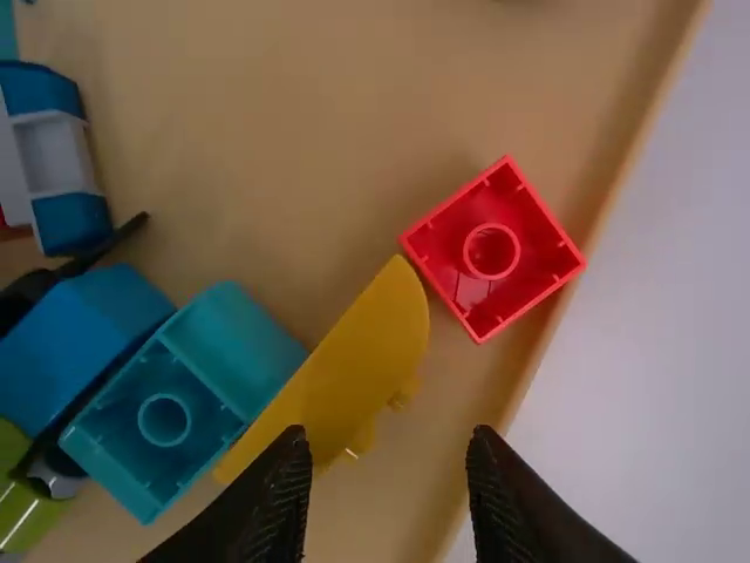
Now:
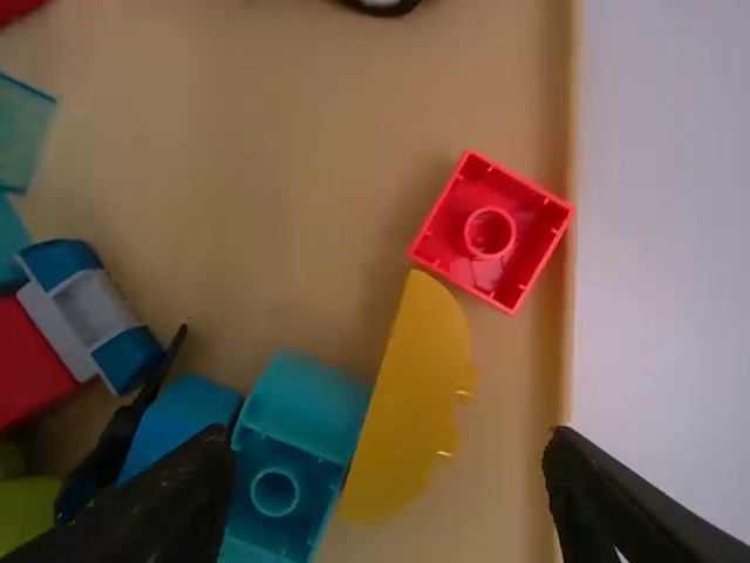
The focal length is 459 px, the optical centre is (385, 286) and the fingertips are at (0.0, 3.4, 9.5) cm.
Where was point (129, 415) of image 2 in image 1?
[44, 280]
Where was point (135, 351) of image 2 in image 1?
[80, 218]
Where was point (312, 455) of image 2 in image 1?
[216, 398]
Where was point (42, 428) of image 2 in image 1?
out of view
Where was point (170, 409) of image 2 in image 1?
[90, 292]
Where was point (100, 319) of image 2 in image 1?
[57, 170]
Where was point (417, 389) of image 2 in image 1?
[346, 376]
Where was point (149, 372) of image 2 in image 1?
[87, 246]
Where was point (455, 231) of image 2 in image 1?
[457, 235]
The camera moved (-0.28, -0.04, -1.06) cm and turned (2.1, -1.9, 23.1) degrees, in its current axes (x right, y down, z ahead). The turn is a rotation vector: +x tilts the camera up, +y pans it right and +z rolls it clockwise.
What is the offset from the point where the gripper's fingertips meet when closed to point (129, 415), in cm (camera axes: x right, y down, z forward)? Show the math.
Same point in image 1: (44, 280)
Lens distortion: small
Corrected for the turn = (44, 280) rotated by (-2.1, 1.9, -23.1) degrees = (93, 425)
Shift in x = 93 - 129 = -36 px
Pixels from centre = 93 - 385 = -292 px
Depth = (focal length * move right - pixels from centre * move ahead) / shift = (459 * (-0.28) - (-292) * (-1.06)) / (-36) = (-128.52 - 309.52) / (-36) = -438.04 / (-36) = 12.2 cm
Right of the camera = (x - centre x) * depth / focal length = (129 - 385) * 12.2 / 459 = -6.8 cm
Down from the camera = (y - centre y) * depth / focal length = (415 - 286) * 12.2 / 459 = 3.4 cm
From the fingertips = (right, down, depth) - fingertips = (-6.8, 3.4, 12.2) - (0.0, 3.4, 9.5) = (-6.8, 0.0, 2.7) cm
Would the fingertips close on that exact spot? no
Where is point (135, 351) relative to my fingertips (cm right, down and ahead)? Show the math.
Same point in image 1: (80, 218)
Lens distortion: small
Corrected for the turn = (80, 218) rotated by (-2.1, 1.9, -23.1) degrees = (102, 355)
Shift in x = 102 - 135 = -33 px
Pixels from centre = 102 - 385 = -283 px
Depth = (focal length * move right - pixels from centre * move ahead) / shift = (459 * (-0.28) - (-283) * (-1.06)) / (-33) = (-128.52 - 299.98) / (-33) = -428.5 / (-33) = 13.0 cm
Right of the camera = (x - centre x) * depth / focal length = (135 - 385) * 13.0 / 459 = -7.1 cm
Down from the camera = (y - centre y) * depth / focal length = (351 - 286) * 13.0 / 459 = 1.8 cm
From the fingertips = (right, down, depth) - fingertips = (-7.1, 1.8, 13.0) - (0.0, 3.4, 9.5) = (-7.1, -1.6, 3.5) cm
Would the fingertips close on that exact spot? no
